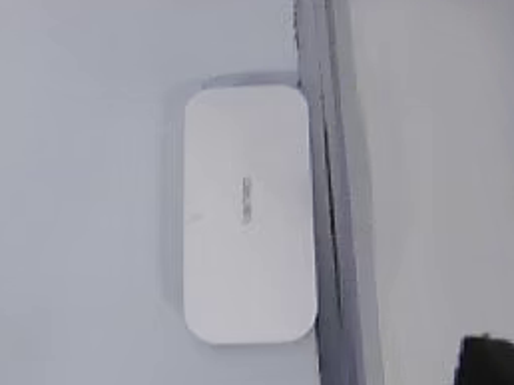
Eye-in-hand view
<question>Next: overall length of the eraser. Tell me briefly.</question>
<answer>Based on the photo, the length of the eraser is estimated at 0.133 m.</answer>
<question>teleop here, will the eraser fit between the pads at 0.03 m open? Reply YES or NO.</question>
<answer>NO</answer>
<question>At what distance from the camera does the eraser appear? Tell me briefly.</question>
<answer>Seen from the camera, the eraser lies at a depth of 0.472 m.</answer>
